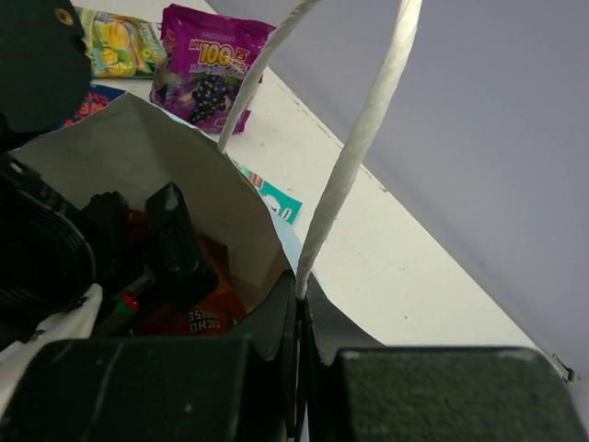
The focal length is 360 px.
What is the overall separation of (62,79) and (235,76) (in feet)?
1.350

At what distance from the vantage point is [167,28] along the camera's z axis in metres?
0.424

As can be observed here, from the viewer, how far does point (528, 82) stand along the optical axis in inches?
19.66

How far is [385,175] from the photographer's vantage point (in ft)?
2.251

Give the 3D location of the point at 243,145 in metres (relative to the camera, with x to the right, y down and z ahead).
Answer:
(-0.090, -0.125, 0.561)

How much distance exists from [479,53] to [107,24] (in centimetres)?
54.4

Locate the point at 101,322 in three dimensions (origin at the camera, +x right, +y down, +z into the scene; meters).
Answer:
(-0.079, 0.038, 0.141)

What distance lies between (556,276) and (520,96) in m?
0.304

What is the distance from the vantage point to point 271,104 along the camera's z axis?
64.6cm

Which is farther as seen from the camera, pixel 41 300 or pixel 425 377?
pixel 41 300

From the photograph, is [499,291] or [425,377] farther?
[499,291]

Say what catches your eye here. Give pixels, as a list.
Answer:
- orange-red packet [198,313]
- light blue paper bag [198,166]
- white cord handle [354,147]

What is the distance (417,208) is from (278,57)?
1.325 ft

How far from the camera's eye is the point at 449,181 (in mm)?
631

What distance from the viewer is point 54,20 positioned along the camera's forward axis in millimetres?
102

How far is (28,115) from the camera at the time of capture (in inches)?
3.61

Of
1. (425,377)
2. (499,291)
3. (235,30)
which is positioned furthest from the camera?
(499,291)

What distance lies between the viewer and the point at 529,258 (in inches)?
23.99
